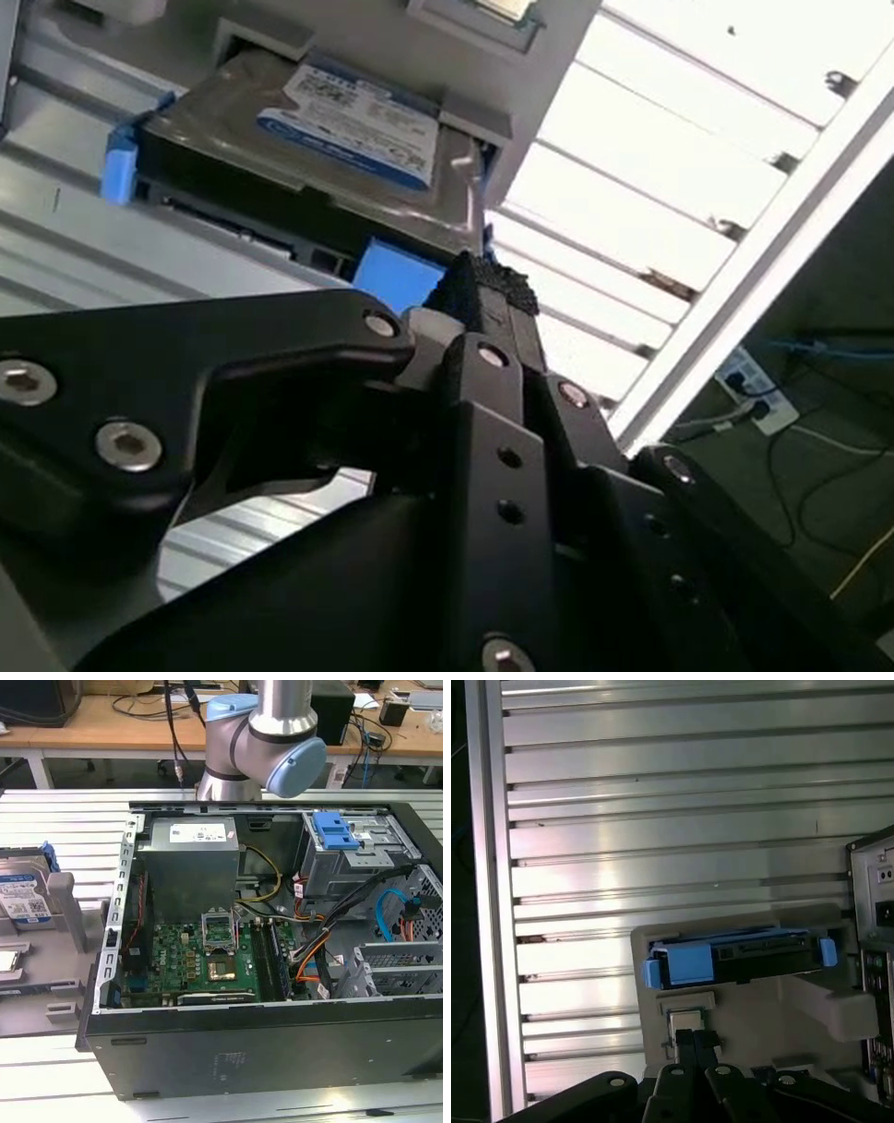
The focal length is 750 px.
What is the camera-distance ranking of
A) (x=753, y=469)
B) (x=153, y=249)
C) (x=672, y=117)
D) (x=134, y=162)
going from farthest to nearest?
(x=753, y=469), (x=153, y=249), (x=672, y=117), (x=134, y=162)

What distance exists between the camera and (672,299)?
40.0 centimetres

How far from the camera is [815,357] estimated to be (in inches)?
53.85

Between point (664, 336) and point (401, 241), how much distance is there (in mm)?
238

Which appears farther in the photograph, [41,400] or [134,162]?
[134,162]

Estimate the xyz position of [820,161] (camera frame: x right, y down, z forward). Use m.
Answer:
(0.177, -0.083, 0.358)

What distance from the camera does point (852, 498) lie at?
1.557 m

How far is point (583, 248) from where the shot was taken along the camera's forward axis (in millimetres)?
387

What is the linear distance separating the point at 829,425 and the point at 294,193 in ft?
4.871

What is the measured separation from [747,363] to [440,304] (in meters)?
1.336

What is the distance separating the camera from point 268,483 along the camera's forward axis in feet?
0.337

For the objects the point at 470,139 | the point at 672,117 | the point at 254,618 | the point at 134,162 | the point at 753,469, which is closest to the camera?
the point at 254,618

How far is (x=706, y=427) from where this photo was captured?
147.5 centimetres

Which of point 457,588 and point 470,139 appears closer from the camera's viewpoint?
point 457,588

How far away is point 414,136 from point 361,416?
196mm

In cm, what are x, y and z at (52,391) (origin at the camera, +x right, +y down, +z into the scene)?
(-3.9, 0.5, 7.2)

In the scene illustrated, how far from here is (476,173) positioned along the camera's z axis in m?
0.282

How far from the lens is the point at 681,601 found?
82 mm

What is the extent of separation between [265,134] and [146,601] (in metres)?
0.181

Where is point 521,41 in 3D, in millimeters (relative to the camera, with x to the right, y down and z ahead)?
(31, -125, 318)

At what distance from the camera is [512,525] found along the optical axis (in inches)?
3.24

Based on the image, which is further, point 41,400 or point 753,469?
point 753,469

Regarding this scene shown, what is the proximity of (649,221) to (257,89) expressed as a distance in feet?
0.681
